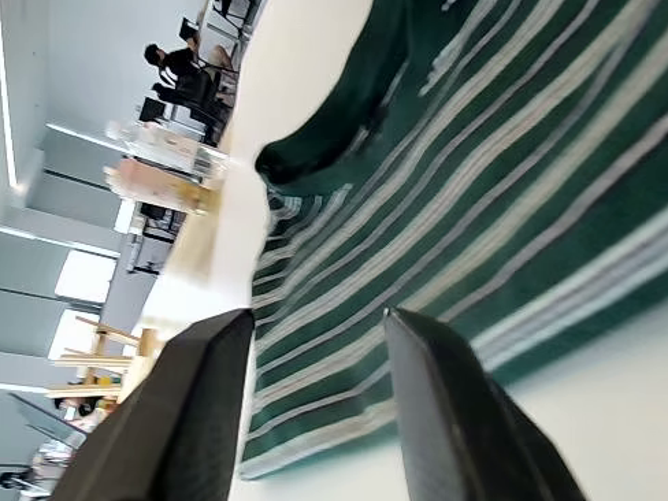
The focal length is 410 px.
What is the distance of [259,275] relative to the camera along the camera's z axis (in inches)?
14.35

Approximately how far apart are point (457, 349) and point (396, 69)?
23.9 cm

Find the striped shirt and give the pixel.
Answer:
(516, 196)

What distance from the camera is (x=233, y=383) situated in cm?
8.2

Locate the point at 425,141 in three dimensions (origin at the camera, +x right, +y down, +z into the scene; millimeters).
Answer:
(47, -56, 223)

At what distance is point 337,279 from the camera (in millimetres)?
249

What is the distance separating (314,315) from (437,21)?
183 millimetres

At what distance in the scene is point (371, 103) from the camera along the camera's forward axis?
286 mm

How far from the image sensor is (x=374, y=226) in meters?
0.238

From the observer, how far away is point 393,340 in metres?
0.085

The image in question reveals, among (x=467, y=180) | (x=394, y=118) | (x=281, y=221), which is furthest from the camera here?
(x=281, y=221)

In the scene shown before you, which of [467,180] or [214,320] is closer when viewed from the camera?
[214,320]

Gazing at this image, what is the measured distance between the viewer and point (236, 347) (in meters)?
0.083

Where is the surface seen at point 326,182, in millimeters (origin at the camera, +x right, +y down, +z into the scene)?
(-6, -49, 307)

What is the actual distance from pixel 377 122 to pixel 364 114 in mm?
16

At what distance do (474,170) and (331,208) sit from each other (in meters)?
0.127

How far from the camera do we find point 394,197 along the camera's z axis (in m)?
0.230

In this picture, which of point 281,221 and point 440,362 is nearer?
point 440,362
